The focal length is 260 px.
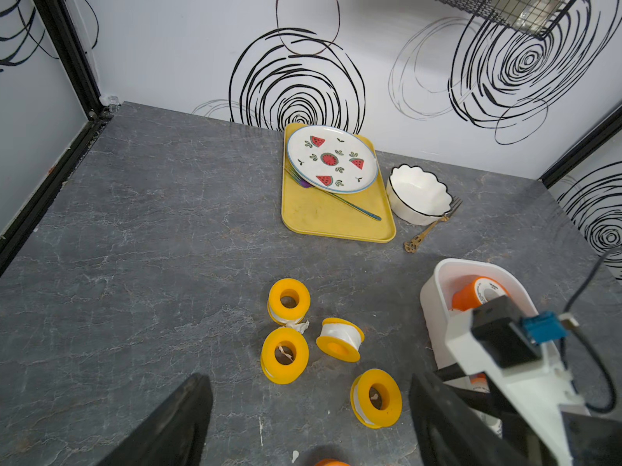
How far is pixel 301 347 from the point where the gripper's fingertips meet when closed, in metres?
0.247

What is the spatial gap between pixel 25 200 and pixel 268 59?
0.486 meters

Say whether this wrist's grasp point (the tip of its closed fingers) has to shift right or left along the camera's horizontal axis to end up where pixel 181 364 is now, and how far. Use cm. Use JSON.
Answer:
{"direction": "left", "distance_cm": 15.4}

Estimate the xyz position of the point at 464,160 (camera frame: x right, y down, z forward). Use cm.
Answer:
(43.0, -18.8, 73.3)

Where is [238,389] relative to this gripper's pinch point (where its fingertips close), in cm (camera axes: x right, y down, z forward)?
(-8.5, 12.3, 21.2)

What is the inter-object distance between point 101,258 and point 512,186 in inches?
36.52

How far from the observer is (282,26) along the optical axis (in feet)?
1.634

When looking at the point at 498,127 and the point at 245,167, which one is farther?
the point at 498,127

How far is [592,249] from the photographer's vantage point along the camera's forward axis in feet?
2.087

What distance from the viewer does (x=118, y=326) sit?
31.6 cm

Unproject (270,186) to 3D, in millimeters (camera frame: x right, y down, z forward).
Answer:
(-79, -84, 507)

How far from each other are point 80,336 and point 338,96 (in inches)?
23.63

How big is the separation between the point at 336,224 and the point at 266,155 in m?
0.209

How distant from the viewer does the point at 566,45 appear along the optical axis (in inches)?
21.67

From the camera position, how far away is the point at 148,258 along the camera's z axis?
372 millimetres

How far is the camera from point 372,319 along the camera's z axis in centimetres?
39.8

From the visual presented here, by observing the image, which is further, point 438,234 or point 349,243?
point 438,234

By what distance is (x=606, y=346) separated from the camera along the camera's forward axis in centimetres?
47.3

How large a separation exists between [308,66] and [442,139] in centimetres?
38.7

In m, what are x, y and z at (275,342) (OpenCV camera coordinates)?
(-0.044, 0.128, 0.323)

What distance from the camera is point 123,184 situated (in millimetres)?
433

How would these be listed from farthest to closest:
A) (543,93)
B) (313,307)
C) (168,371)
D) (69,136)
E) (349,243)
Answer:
(543,93)
(69,136)
(349,243)
(313,307)
(168,371)

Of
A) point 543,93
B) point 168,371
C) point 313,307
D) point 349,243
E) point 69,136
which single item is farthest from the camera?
point 543,93

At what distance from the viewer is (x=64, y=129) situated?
1.622ft

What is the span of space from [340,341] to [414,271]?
0.729 ft

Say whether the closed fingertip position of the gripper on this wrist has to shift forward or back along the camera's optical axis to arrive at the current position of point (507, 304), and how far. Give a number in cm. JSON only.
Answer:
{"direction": "forward", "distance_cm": 7.6}

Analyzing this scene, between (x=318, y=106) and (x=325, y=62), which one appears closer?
(x=325, y=62)
